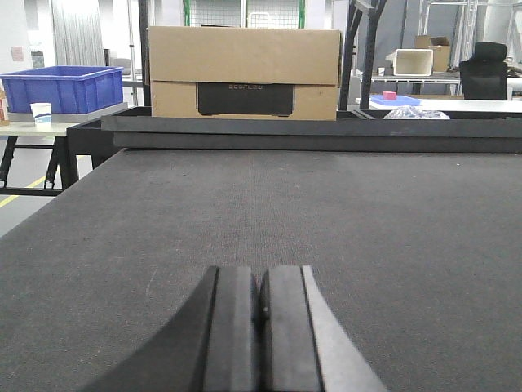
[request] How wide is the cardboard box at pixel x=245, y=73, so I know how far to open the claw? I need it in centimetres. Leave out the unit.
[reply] 20.9
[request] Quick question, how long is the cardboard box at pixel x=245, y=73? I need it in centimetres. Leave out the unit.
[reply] 45.1
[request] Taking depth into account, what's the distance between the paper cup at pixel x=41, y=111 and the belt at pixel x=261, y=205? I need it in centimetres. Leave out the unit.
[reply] 111.8
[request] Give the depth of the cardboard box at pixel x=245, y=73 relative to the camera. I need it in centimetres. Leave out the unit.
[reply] 95.9
